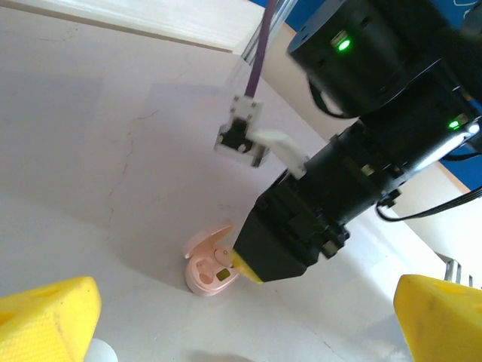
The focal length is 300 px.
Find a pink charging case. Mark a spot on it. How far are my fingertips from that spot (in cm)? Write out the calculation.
Where the fingertips would meet: pixel (246, 290), depth: about 9.4 cm
Pink charging case: pixel (209, 271), depth: about 27.1 cm
Forward = object depth - fingertip depth = 27.1 - 9.4 = 17.7 cm
Right of the fingertips: about -3.1 cm
Down from the fingertips: about 4.8 cm
Straight-line distance = sqrt(forward^2 + right^2 + down^2) = sqrt(17.7^2 + (-3.1)^2 + 4.8^2) = 18.6 cm
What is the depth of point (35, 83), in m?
0.336
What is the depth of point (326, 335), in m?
0.315
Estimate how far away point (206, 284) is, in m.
0.260
